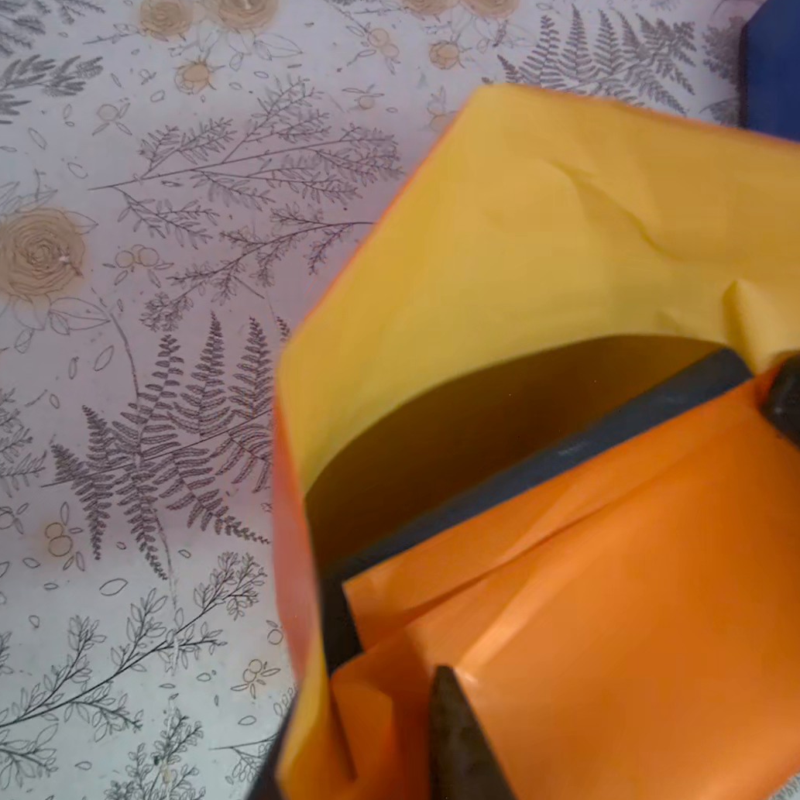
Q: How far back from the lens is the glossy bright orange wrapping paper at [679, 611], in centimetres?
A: 9.9 cm
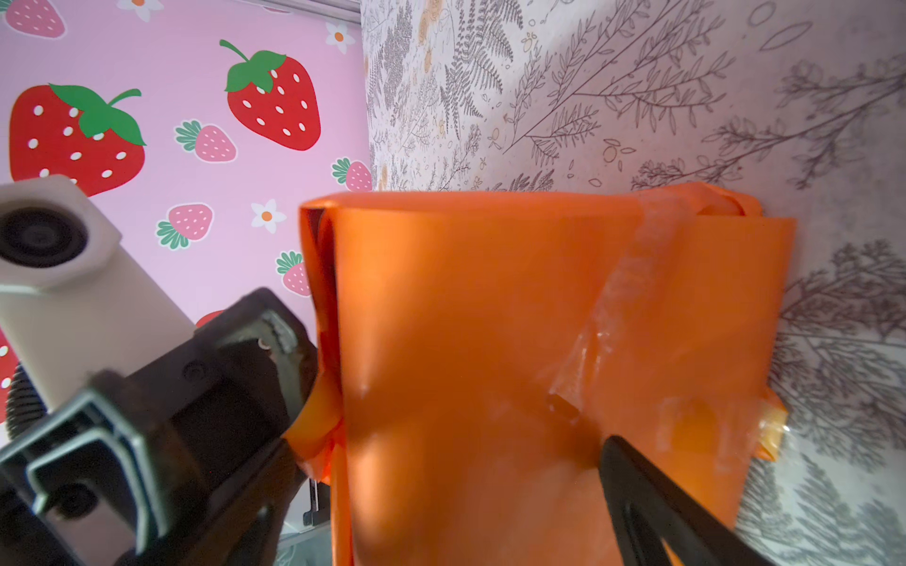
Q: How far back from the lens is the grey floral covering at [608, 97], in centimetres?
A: 15.6 cm
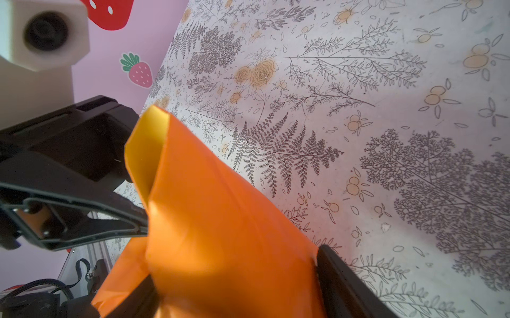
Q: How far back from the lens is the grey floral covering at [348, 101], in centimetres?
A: 19.4 cm
